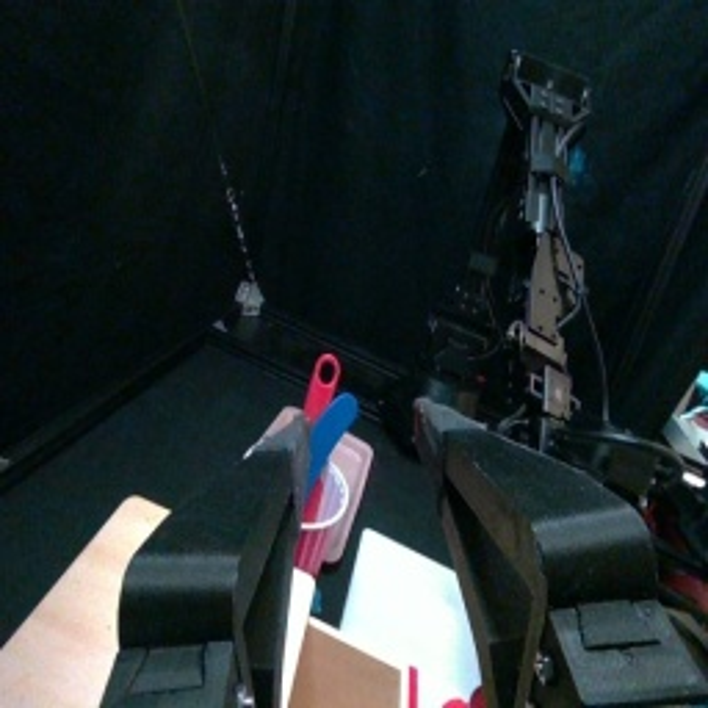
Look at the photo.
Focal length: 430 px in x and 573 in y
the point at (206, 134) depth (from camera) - 23.5 inches
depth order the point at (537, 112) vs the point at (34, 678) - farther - The point at (537, 112)
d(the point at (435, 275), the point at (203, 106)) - 17.1 inches
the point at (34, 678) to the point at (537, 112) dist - 22.2 inches
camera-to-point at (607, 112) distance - 26.7 inches
